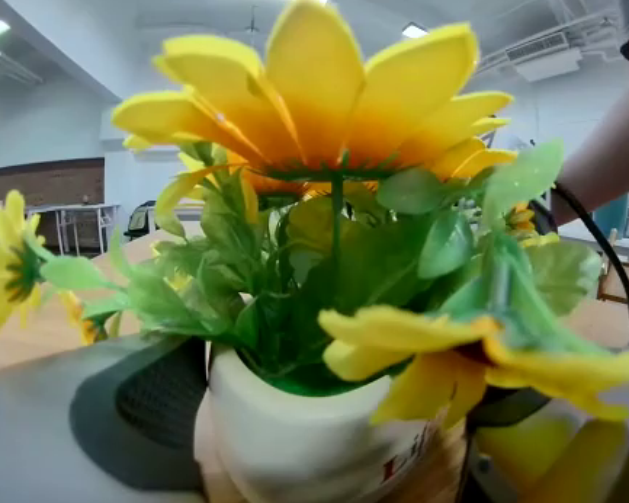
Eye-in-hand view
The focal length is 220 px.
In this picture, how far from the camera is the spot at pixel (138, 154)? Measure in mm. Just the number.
2449

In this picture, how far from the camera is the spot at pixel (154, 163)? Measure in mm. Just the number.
2573

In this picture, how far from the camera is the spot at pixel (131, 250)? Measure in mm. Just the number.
427

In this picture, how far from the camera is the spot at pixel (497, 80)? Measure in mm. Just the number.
2373

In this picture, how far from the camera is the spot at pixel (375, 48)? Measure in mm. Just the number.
2403

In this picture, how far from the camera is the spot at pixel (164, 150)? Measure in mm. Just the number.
2562

